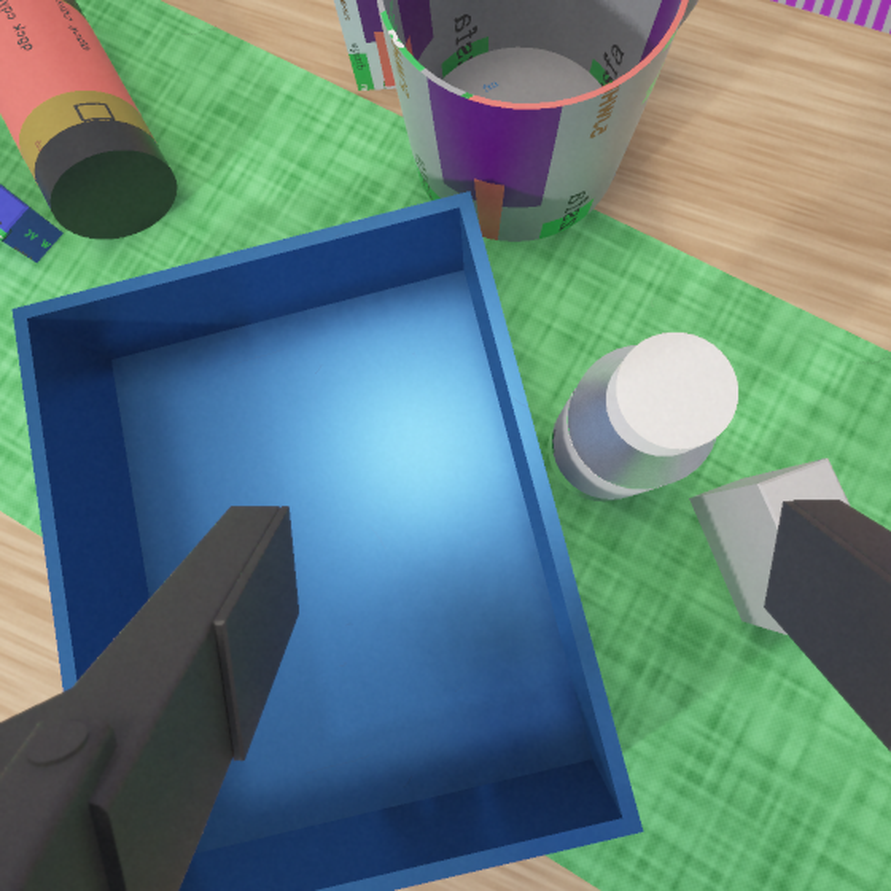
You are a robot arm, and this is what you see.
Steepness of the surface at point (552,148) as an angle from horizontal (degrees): 88 deg
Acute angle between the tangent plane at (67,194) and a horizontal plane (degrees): 90 deg
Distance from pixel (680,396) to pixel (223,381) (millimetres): 187 millimetres
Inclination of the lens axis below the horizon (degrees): 81 deg
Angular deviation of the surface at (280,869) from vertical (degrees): 0 deg
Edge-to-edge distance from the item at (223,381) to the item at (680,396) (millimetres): 10 millimetres
